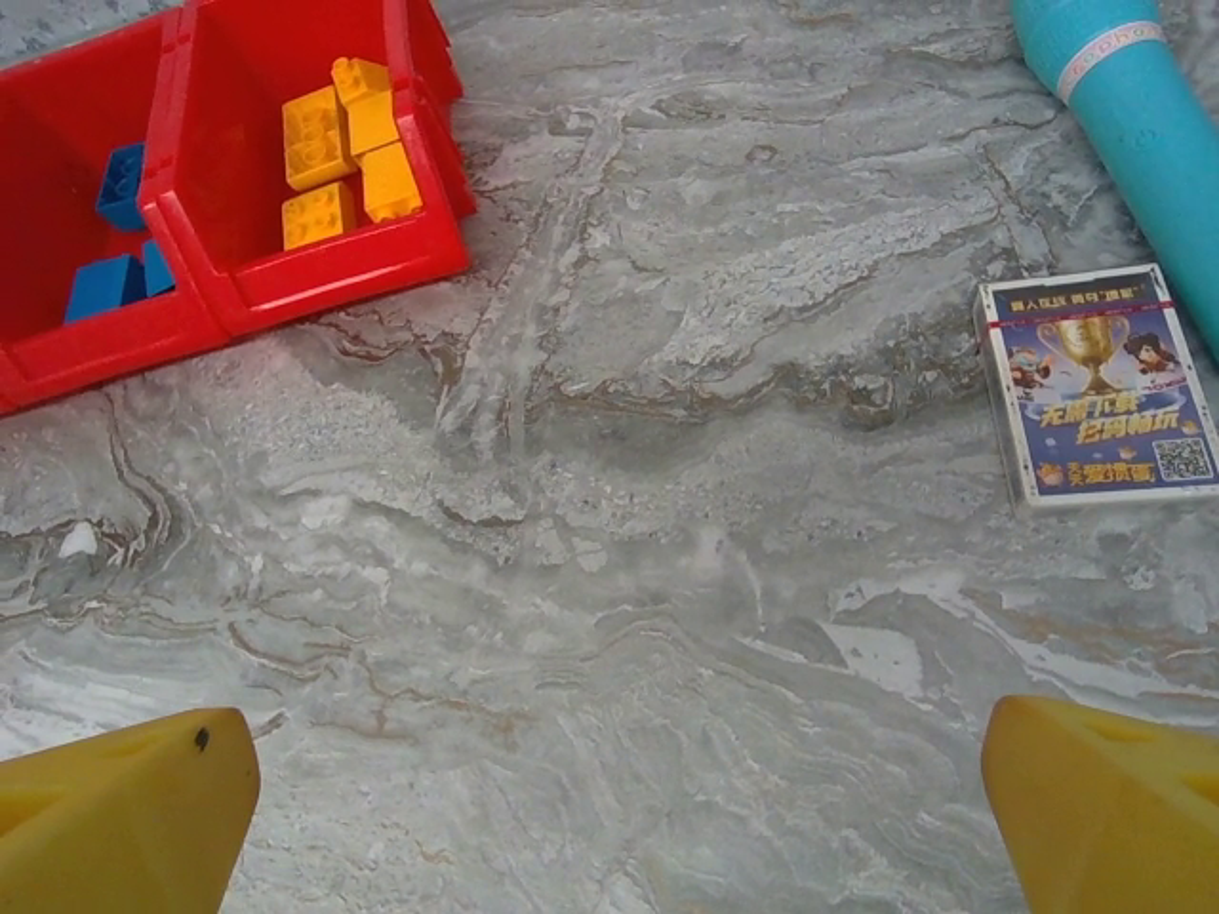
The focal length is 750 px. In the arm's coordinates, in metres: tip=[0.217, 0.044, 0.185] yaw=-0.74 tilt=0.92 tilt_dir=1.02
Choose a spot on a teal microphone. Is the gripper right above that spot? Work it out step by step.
Teal microphone: pixel (1124, 117)
Where the gripper would land: (746, 786)
Error right in the image ≈ 0.167 m
Error up in the image ≈ 0.228 m
Image right, in the arm's axes = (cos(yaw), sin(yaw)) = (cos(-0.74), sin(-0.74)) = (0.738, -0.674)
Image up, in the arm's axes = (-sin(yaw), cos(yaw)) = (0.674, 0.738)
Move = error right · image right + error up · image up = 0.167 · (0.738, -0.674) + 0.228 · (0.674, 0.738) = (0.277, 0.056) m
New position = tip + move = (0.217, 0.044) + (0.277, 0.056) = (0.494, 0.100) m
Length of the move = √(0.277² + 0.056²) = 0.283 m
Lined up (within 0.02 m)? 0.283 ≥ 0.02, so no
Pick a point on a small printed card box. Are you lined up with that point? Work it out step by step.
Small printed card box: pixel (1094, 379)
Where the gripper would land: (746, 786)
Error right in the image ≈ 0.132 m
Error up in the image ≈ 0.124 m
Image right, in the arm's axes = (cos(yaw), sin(yaw)) = (cos(-0.74), sin(-0.74)) = (0.738, -0.674)
Image up, in the arm's axes = (-sin(yaw), cos(yaw)) = (0.674, 0.738)
Move = error right · image right + error up · image up = 0.132 · (0.738, -0.674) + 0.124 · (0.674, 0.738) = (0.181, 0.003) m
New position = tip + move = (0.217, 0.044) + (0.181, 0.003) = (0.398, 0.047) m
Length of the move = √(0.181² + 0.003²) = 0.181 m
Lined up (within 0.02 m)? 0.181 ≥ 0.02, so no
